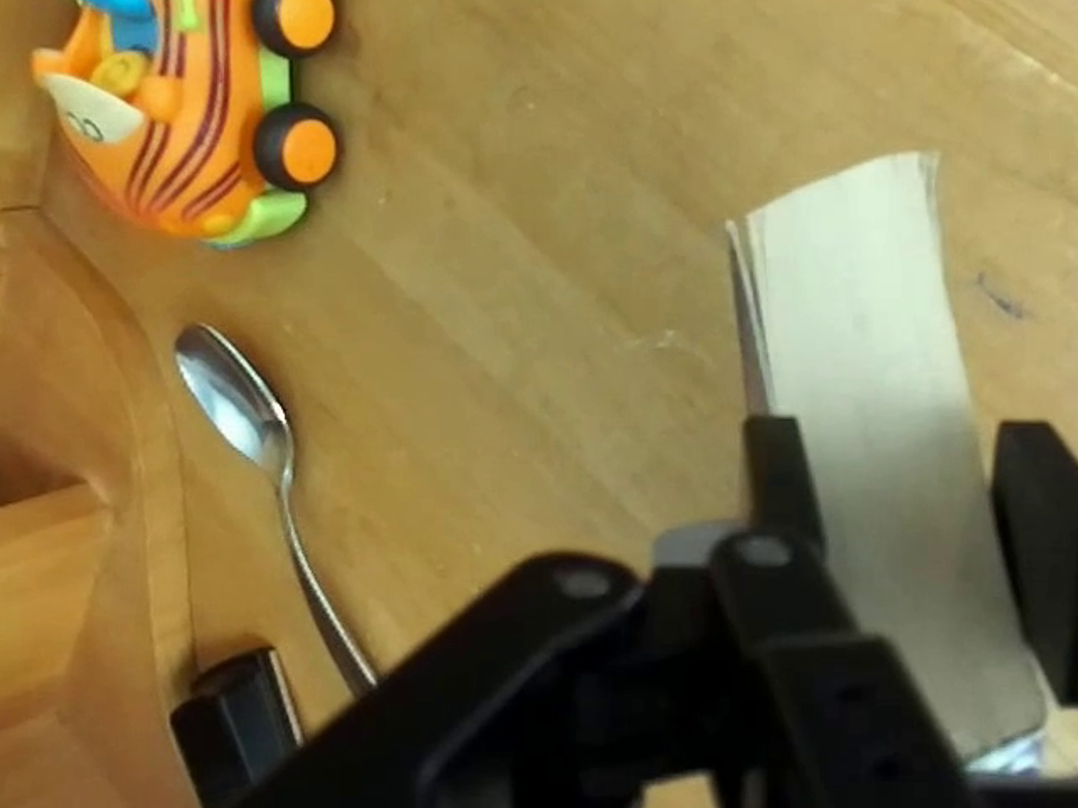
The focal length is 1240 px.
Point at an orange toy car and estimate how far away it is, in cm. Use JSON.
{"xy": [206, 152], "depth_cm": 38.9}
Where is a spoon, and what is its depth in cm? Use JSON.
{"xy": [221, 376], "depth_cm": 46.0}
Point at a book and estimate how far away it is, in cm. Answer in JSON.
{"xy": [841, 300], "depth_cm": 18.4}
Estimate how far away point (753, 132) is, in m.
0.322
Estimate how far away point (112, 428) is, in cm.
51.2
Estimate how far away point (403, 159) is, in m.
0.402
